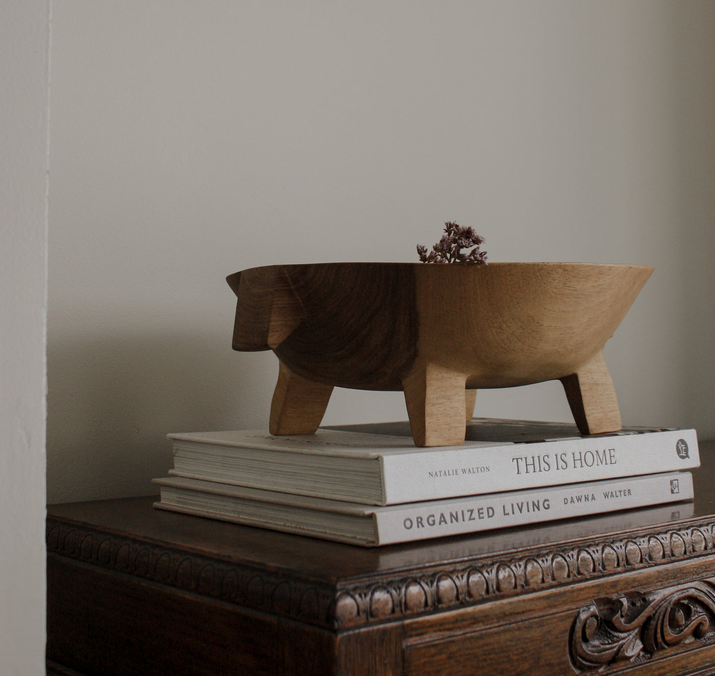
The distance from the dried flower sprig at (454, 247) to the white hardcover book at (415, 515) is 16.4 cm.
Seen from the camera, the white hardcover book at (415, 515) lies at a depth of 65.1 cm.
In this image, the depth of the dried flower sprig is roughly 70.6 cm.
Along the camera's viewing axis, the book stack is 65.8 cm out.
